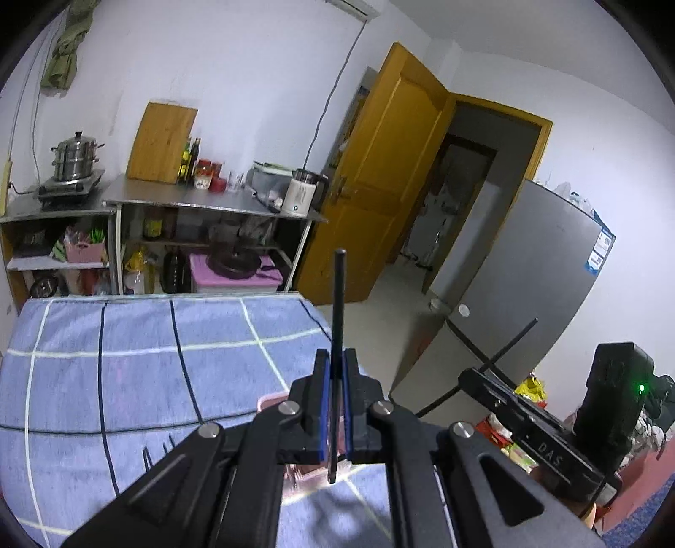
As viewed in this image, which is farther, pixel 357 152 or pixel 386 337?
pixel 386 337

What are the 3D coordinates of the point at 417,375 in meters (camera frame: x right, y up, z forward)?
(0.445, -0.461, 1.293)

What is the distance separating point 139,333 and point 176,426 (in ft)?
0.67

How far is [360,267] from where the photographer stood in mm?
2025

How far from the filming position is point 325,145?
160.2 centimetres

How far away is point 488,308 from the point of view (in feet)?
3.24

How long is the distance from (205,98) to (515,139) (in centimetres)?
297.5

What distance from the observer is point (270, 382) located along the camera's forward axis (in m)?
0.44

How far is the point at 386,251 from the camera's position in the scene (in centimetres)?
210.5

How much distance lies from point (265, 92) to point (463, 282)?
267.2cm

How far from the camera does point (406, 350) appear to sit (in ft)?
6.32

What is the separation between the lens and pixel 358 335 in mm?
1881

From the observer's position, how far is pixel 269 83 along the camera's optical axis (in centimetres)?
113.1

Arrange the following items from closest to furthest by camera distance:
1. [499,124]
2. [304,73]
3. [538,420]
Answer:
1. [538,420]
2. [304,73]
3. [499,124]

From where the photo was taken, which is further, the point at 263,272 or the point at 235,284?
the point at 263,272

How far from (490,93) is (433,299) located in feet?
7.52

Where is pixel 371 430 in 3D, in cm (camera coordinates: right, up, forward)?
(1.1, -4.3, 7.0)

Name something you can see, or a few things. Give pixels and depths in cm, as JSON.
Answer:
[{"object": "blue checked cloth", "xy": [139, 358], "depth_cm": 34.6}, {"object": "grey fridge", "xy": [527, 287], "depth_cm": 84.8}, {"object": "orange-brown wooden door", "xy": [392, 177], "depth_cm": 163.5}]
